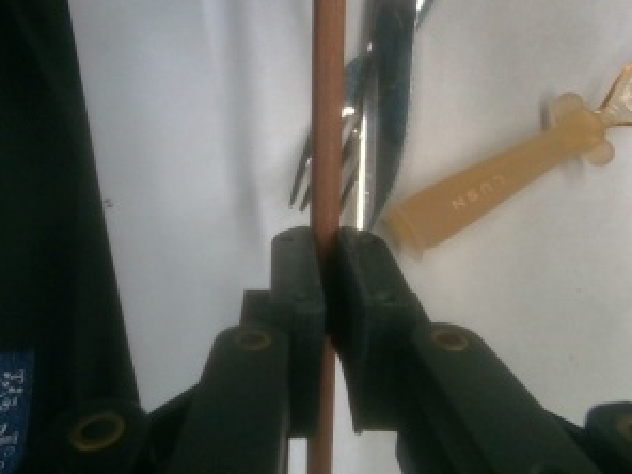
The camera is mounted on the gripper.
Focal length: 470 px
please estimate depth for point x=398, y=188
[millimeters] Point x=398, y=188 sits about 163 mm away.
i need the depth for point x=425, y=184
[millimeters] The camera is 165 mm from point x=425, y=184.
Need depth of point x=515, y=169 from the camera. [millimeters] It's about 155 mm away.
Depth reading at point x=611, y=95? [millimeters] Its depth is about 168 mm.
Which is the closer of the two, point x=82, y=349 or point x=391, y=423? That would be point x=391, y=423.
